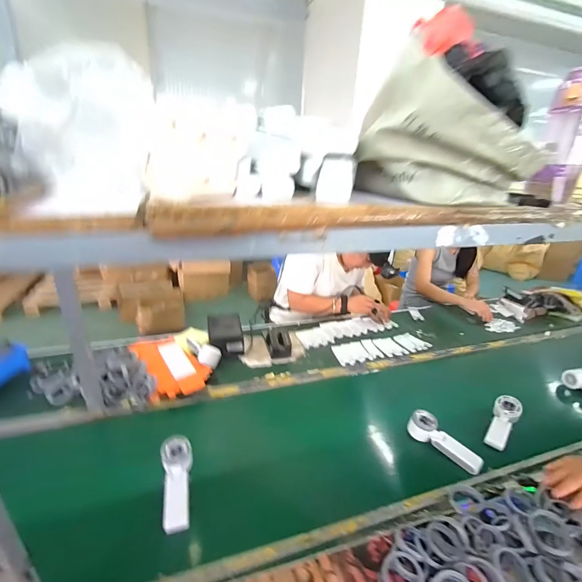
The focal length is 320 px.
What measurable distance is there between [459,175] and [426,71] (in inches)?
4.87

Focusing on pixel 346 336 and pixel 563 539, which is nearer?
pixel 563 539

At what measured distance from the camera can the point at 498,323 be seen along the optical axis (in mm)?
1286

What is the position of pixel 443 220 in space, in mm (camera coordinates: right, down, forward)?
(187, -86, 392)

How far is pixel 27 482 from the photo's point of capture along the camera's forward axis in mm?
700

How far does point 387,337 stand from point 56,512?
3.384ft

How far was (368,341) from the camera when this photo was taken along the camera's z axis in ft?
3.740

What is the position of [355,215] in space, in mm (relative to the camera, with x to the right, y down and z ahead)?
(71, -84, 356)

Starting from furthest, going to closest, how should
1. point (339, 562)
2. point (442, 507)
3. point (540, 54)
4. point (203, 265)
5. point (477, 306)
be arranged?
1. point (203, 265)
2. point (540, 54)
3. point (477, 306)
4. point (442, 507)
5. point (339, 562)

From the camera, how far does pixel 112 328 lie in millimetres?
2490

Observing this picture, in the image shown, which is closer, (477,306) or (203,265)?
(477,306)

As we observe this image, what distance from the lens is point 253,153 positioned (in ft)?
1.469

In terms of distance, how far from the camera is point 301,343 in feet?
3.685

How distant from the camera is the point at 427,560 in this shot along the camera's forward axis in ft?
1.693

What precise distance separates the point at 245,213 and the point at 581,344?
1792 millimetres

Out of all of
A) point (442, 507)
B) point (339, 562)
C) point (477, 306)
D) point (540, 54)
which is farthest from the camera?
point (540, 54)

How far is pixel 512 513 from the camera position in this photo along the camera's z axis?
0.582 m

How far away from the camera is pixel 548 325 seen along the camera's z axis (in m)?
1.275

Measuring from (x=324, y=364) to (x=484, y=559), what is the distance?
577 mm

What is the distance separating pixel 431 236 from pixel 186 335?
900 mm

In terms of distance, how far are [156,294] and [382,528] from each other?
2.458 meters

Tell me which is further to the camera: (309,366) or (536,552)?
(309,366)

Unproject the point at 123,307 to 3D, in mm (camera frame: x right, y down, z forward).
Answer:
(-1338, 131, 2546)
